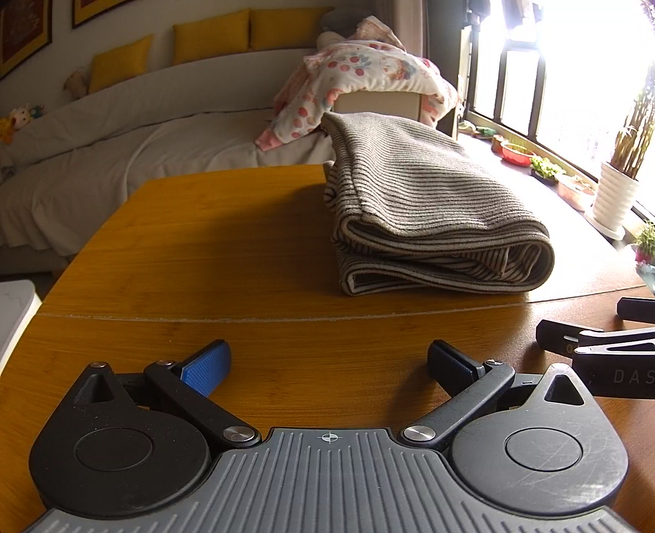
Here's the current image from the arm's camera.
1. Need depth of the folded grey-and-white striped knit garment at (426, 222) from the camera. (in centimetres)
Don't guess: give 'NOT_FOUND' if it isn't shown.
17.3 centimetres
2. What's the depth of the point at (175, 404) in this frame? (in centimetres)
7.2 centimetres
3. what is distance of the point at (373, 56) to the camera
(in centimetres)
61.3 centimetres
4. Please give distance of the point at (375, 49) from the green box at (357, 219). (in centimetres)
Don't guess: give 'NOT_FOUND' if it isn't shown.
NOT_FOUND
